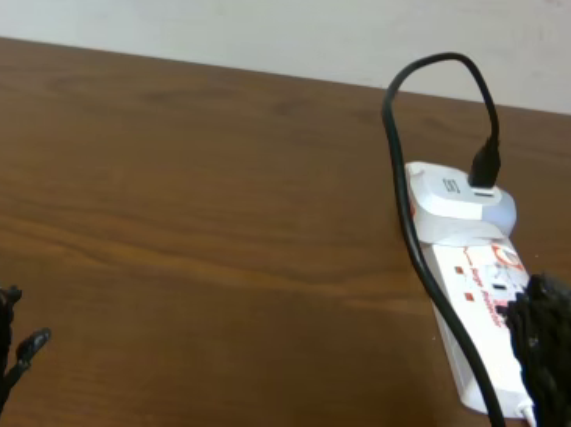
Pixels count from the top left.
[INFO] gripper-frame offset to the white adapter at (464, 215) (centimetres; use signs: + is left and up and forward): (-13.8, -11.0, 21.2)
